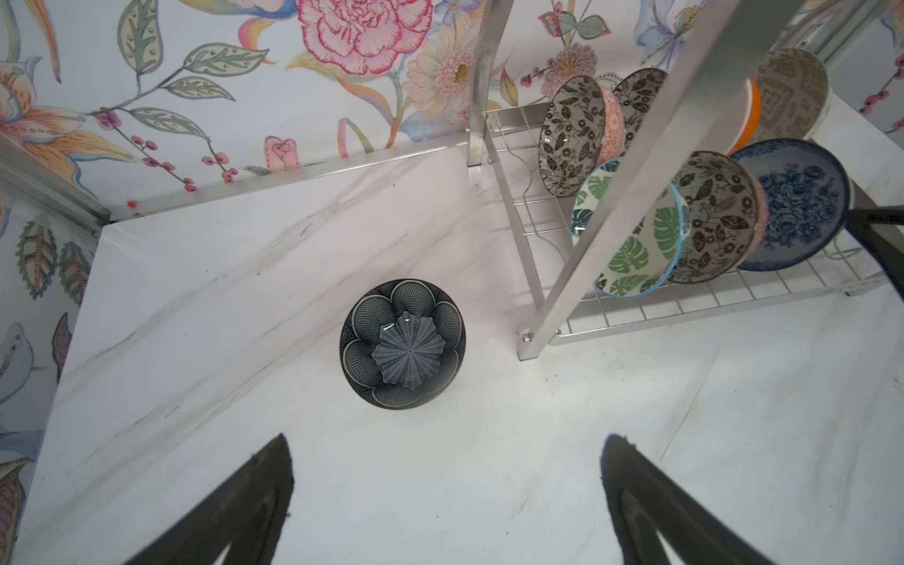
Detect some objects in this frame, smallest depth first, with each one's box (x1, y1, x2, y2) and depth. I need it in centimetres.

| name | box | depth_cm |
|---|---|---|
| metal dish rack | [469, 0, 887, 359] | 11.2 |
| green leaf bowl | [570, 157, 689, 299] | 28.7 |
| black patterned bowl | [669, 151, 768, 284] | 29.2 |
| blue floral bowl | [732, 139, 851, 271] | 29.8 |
| orange white bowl | [698, 77, 761, 155] | 31.2 |
| black patterned bowl | [339, 279, 466, 409] | 32.9 |
| beige patterned bowl | [749, 48, 831, 145] | 34.2 |
| black patterned bowl | [539, 76, 605, 197] | 38.9 |

